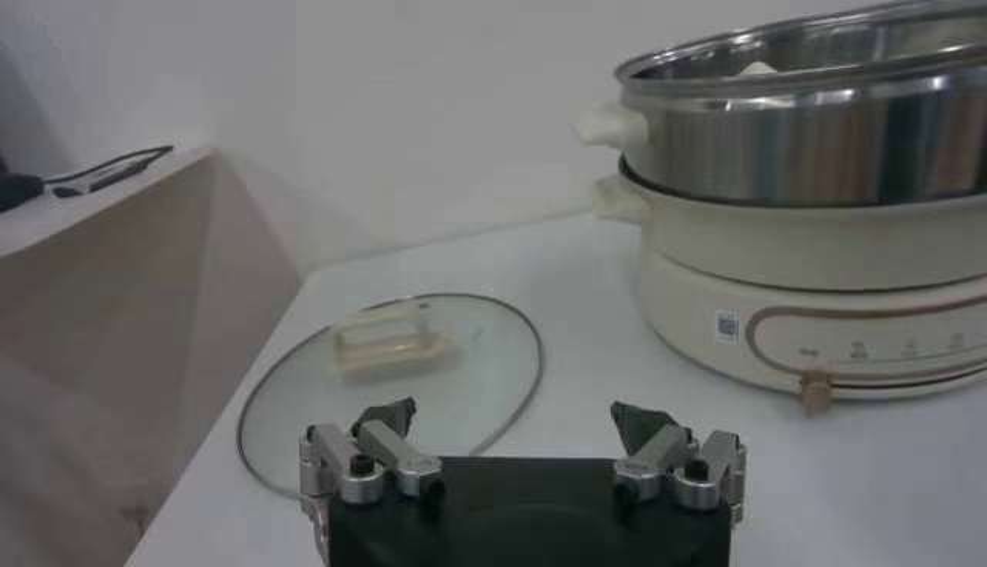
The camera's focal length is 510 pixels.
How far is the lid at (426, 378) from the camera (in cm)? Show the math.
Actual size ≈ 28.3 cm
Edge pixels: (239, 424), (542, 351)
Size in pixels = sqrt((542 - 239)^2 + (424 - 351)^2) = 312 px
Depth = focal length * actual size / size in pixels = 510 * 28.3 / 312 = 46.3 cm
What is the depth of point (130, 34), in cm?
63.0
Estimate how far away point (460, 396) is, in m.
0.434
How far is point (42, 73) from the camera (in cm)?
65.0
